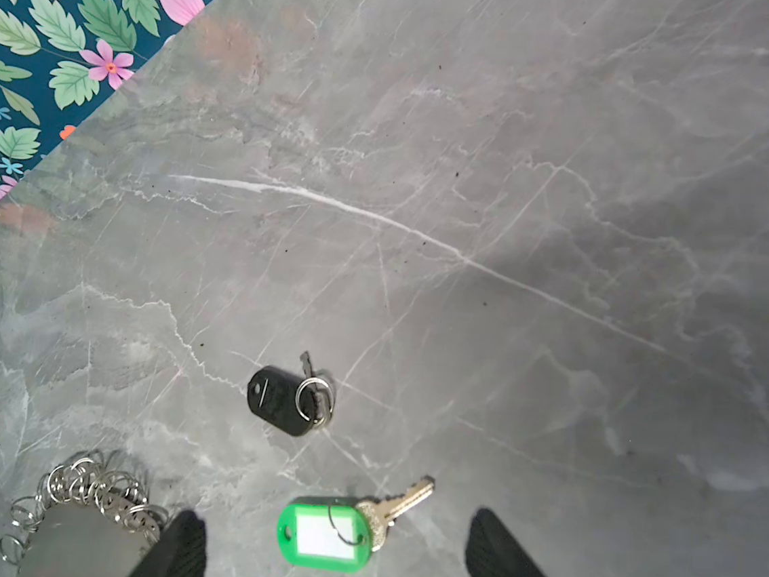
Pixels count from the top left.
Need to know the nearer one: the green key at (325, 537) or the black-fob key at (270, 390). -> From the camera's viewpoint, the closer of the green key at (325, 537) and the black-fob key at (270, 390) is the green key.
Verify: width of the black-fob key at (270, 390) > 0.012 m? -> yes
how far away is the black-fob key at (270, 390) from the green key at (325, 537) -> As the crow flies, the green key at (325, 537) to the black-fob key at (270, 390) is 0.068 m.
